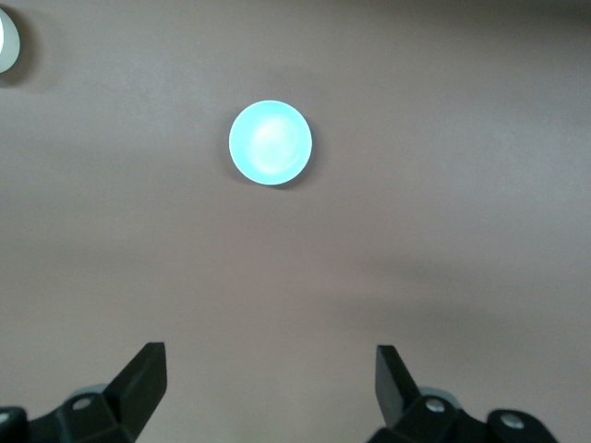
Q1. Quick one: depth of the blue bowl at pixel column 270, row 142? [cm]
A1. That's 55cm.

Q2. Quick one: depth of point column 257, row 27? [cm]
A2. That's 53cm.

Q3. Quick one: depth of point column 378, row 233? [cm]
A3. That's 57cm.

Q4. Quick one: depth of point column 521, row 214? [cm]
A4. That's 56cm.

Q5. Quick one: depth of point column 115, row 170? [cm]
A5. That's 56cm.

Q6. Quick one: depth of point column 377, row 266? [cm]
A6. That's 58cm.

Q7. Can you measure point column 501, row 413 to the blue bowl at pixel column 270, row 142? [cm]
A7. Close to 49cm.

